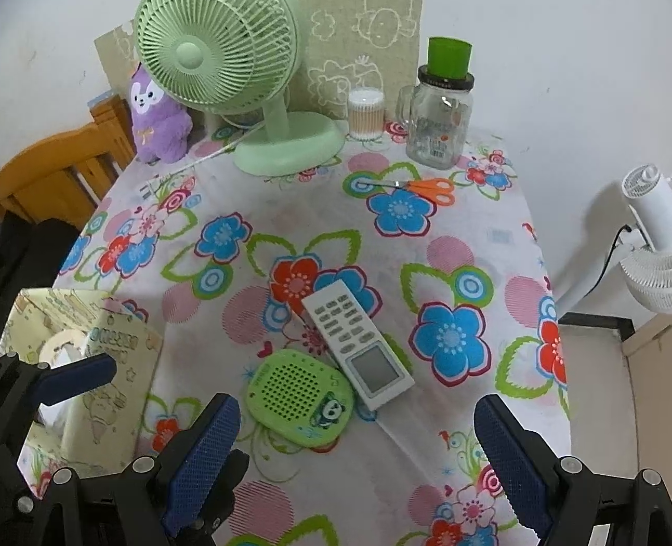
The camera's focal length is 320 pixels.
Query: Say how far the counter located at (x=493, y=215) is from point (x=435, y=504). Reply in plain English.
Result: My estimate is 0.336 meters.
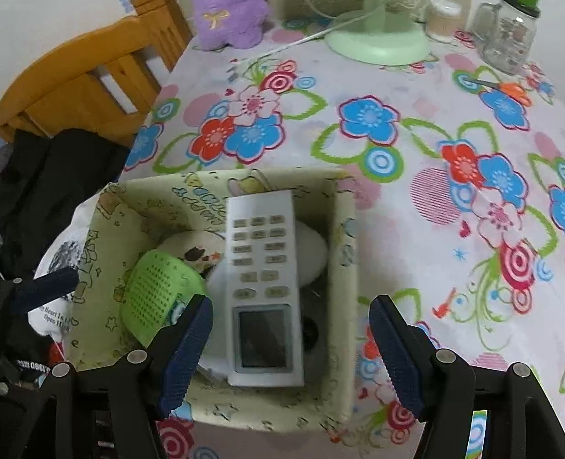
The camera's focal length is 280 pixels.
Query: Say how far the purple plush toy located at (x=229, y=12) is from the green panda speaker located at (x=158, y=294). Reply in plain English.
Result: My estimate is 0.415 meters.
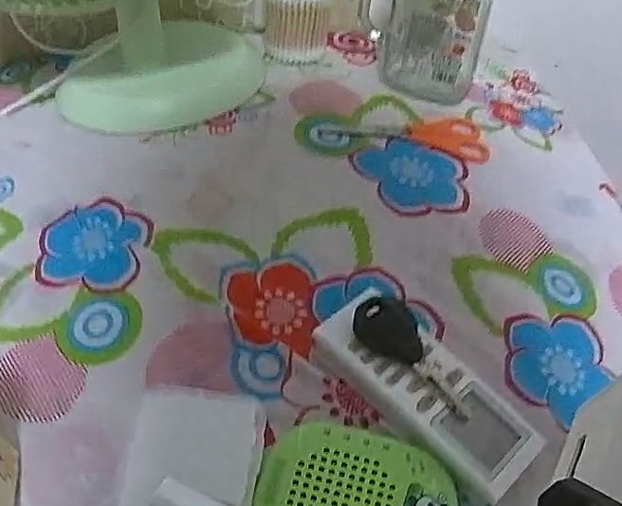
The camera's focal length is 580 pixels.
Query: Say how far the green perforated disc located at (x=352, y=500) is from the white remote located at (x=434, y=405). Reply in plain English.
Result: My estimate is 0.060 meters.
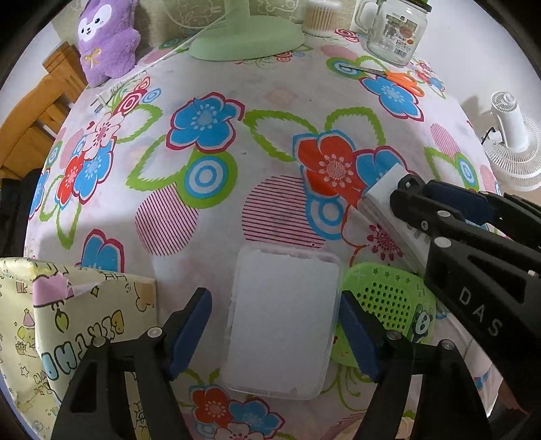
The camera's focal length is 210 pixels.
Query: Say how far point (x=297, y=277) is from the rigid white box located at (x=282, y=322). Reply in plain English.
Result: My estimate is 0.024 meters.
